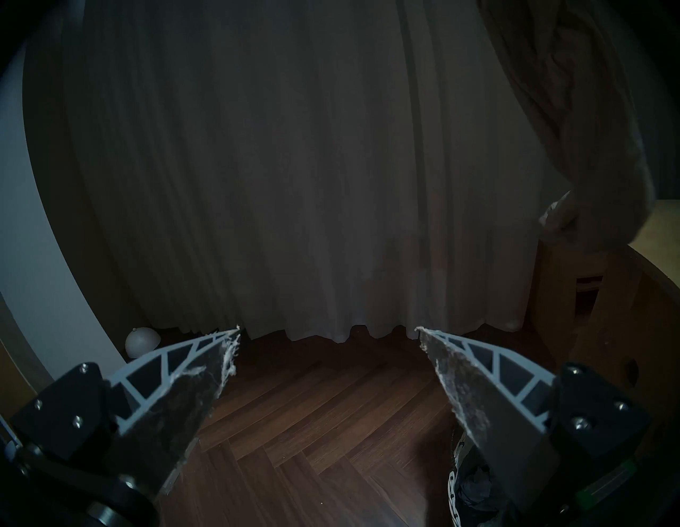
does the camera sit more than 200 cm from pixel column 262, row 336
(Y/N)
N

What is the depth value of pixel column 284, row 314?
131.5 cm

Is pixel column 136, row 289 or is pixel column 458, row 246 the farther one from the camera?
Pixel column 136, row 289

If I'm looking through this camera, how far away is pixel column 512, row 311?
110.6 cm

Please report the distance between the lens and pixel column 489, row 240.
103.1 cm

What depth would a depth sensor at the camera report for pixel column 115, row 168?
116.5 cm

Give the 3D distance separating pixel column 512, row 311 and pixel column 458, row 246.
44.2 cm

